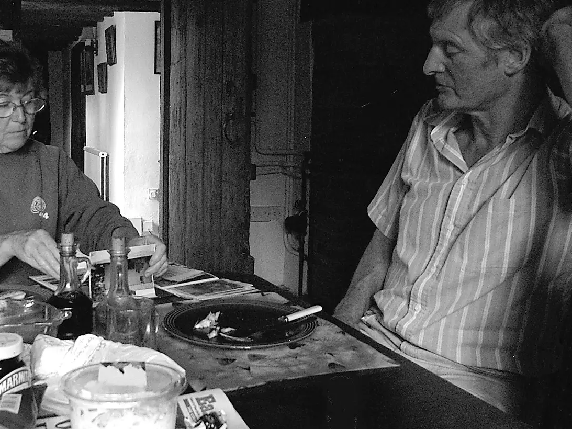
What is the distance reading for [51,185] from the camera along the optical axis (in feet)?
6.32

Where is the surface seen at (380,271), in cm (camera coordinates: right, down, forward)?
(25, 15, 185)

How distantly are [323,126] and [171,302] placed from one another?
2.56 m

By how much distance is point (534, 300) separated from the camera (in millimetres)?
1527

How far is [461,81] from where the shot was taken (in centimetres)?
161

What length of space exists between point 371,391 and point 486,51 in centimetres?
91

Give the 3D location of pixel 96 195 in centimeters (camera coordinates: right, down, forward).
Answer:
(-56, -6, 202)

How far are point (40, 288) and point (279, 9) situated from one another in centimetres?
340

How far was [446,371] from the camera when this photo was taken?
1.52m

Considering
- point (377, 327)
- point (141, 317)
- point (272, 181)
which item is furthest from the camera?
point (272, 181)

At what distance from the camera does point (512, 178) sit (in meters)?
1.57

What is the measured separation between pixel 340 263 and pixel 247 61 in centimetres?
126

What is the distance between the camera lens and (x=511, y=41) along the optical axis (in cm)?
155

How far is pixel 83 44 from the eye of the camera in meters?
9.50

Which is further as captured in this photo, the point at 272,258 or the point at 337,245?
the point at 272,258

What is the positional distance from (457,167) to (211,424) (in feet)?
3.47

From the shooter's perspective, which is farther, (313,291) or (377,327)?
(313,291)

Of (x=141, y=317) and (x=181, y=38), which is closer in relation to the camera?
(x=141, y=317)

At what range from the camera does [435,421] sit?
2.98 feet

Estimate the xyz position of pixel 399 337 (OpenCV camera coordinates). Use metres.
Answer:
(0.27, 0.29, 1.65)

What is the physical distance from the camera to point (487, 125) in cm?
165

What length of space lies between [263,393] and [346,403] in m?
0.12

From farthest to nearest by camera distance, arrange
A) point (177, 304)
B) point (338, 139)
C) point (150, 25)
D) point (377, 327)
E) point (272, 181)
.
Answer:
point (150, 25), point (272, 181), point (338, 139), point (377, 327), point (177, 304)
